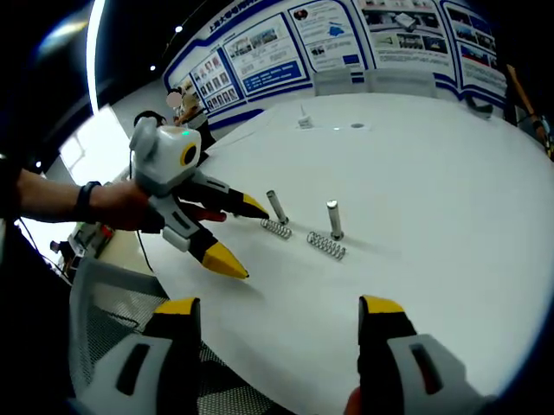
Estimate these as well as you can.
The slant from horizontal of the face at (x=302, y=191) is 0 deg.
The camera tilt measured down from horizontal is 38 deg.
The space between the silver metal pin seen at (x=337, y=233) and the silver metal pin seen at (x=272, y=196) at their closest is 7.3 centimetres.
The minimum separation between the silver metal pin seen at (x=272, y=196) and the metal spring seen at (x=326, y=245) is 4.5 centimetres.
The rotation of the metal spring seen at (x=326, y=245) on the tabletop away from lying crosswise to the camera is 46 deg.
